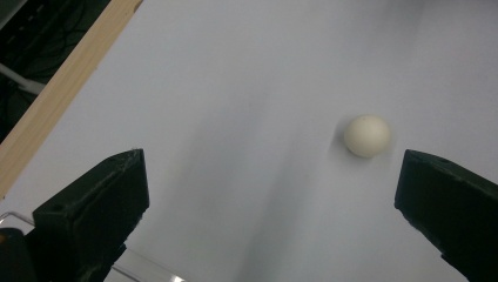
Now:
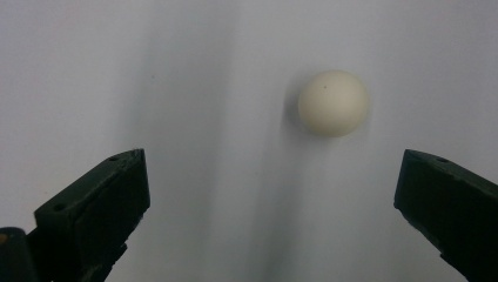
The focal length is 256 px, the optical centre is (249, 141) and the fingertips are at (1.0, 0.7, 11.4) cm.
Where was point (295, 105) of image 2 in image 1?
[341, 136]
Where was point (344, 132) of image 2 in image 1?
[373, 152]
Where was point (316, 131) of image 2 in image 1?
[354, 148]
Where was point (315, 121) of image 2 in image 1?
[354, 145]
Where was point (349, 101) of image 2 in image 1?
[378, 132]
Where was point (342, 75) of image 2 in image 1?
[374, 116]
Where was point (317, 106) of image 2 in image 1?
[355, 132]
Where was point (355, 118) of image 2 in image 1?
[381, 145]
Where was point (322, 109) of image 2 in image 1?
[359, 134]
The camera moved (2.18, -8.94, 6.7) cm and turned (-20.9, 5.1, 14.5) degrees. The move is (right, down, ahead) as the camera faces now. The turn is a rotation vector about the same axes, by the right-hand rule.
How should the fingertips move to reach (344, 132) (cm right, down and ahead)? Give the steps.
Same point in image 1: (373, 152)
Lens distortion: small
With the camera's turn undone = (373, 152) rotated by (20.9, -5.1, -14.5) degrees = (341, 27)
Parallax in y = 27 - 132 = -105 px
Pixels from centre = 27 - 141 = -114 px
Depth = (focal length * move down - pixels from centre * move ahead) / parallax = (256 * (-8.94) - (-114) * 6.7) / (-105) = (-2288.64 - (-763.8)) / (-105) = -1524.84 / (-105) = 14.5 cm
Right of the camera = (x - centre x) * depth / focal length = (344 - 249) * 14.5 / 256 = 5.4 cm
Down from the camera = (y - centre y) * depth / focal length = (132 - 141) * 14.5 / 256 = -0.5 cm
Offset = (right, down, depth) - fingertips = (5.4, -0.5, 14.5) - (1.0, 0.7, 11.4) = (4.4, -1.2, 3.1) cm
Between the fingers? no
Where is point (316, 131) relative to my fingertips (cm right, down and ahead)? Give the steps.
Same point in image 1: (354, 148)
Lens distortion: small
With the camera's turn undone = (354, 148) rotated by (20.9, -5.1, -14.5) degrees = (321, 28)
Parallax in y = 28 - 131 = -103 px
Pixels from centre = 28 - 141 = -113 px
Depth = (focal length * move down - pixels from centre * move ahead) / parallax = (256 * (-8.94) - (-113) * 6.7) / (-103) = (-2288.64 - (-757.1)) / (-103) = -1531.54 / (-103) = 14.9 cm
Right of the camera = (x - centre x) * depth / focal length = (316 - 249) * 14.9 / 256 = 3.9 cm
Down from the camera = (y - centre y) * depth / focal length = (131 - 141) * 14.9 / 256 = -0.6 cm
Offset = (right, down, depth) - fingertips = (3.9, -0.6, 14.9) - (1.0, 0.7, 11.4) = (2.9, -1.3, 3.5) cm
Between the fingers? no
